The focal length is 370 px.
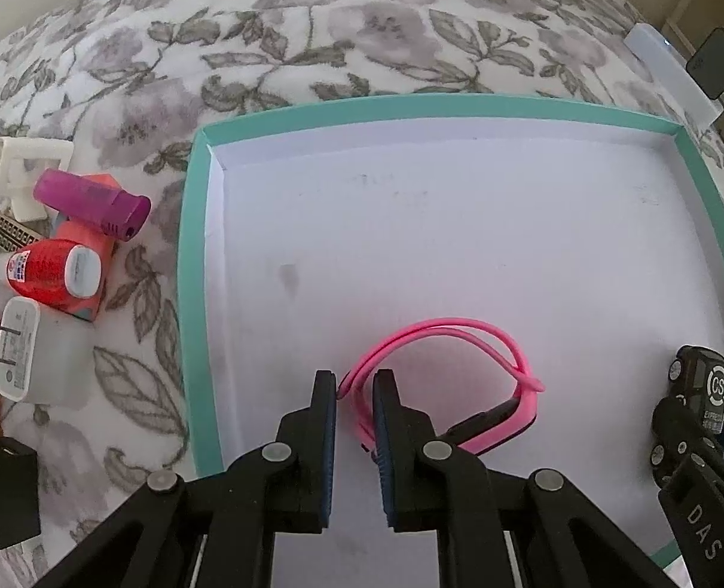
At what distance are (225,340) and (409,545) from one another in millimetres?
110

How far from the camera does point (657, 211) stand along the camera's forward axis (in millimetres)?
165

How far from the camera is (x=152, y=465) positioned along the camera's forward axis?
0.125m

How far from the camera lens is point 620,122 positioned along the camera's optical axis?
156mm

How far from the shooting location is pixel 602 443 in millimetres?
130

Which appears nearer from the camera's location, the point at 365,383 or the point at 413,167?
the point at 365,383

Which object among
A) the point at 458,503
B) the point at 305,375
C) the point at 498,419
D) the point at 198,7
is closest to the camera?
the point at 458,503

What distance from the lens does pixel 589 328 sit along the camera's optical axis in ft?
0.475

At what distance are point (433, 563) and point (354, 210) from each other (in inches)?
6.01

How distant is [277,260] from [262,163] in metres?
0.050

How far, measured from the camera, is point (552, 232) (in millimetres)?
156

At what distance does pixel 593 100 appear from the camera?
0.190m

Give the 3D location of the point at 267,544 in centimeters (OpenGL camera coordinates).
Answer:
(-1.7, -4.7, -5.5)

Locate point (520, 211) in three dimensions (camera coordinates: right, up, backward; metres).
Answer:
(0.075, 0.038, -0.158)

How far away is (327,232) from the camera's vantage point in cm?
15.2

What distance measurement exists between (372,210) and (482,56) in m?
0.145

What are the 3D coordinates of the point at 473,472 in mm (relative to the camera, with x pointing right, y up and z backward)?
(24, -39, -70)

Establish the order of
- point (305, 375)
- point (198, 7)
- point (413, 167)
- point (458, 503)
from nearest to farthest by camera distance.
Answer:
1. point (458, 503)
2. point (305, 375)
3. point (413, 167)
4. point (198, 7)

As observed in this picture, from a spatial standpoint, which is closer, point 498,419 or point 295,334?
point 498,419

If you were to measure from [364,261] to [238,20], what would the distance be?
8.17 inches

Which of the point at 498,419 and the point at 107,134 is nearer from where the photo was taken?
the point at 498,419

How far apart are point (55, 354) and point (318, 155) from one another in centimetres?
16.5

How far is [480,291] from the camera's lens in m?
0.147
